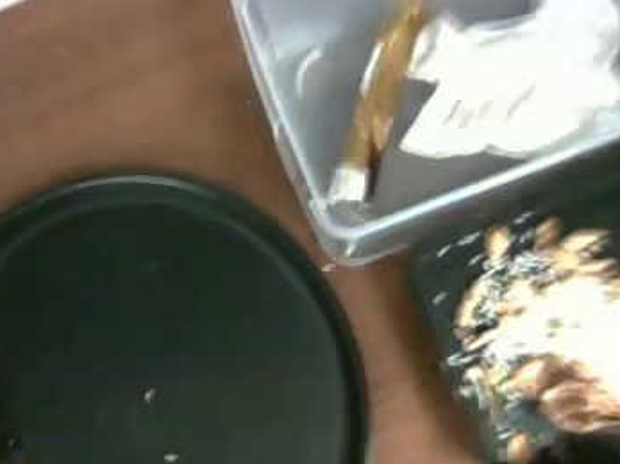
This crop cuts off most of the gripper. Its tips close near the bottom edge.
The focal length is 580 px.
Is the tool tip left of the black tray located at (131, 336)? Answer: No.
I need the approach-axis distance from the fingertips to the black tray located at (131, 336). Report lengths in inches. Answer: 11.6 inches.
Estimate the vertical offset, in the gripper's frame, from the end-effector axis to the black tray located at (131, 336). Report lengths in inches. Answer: 6.7 inches down.
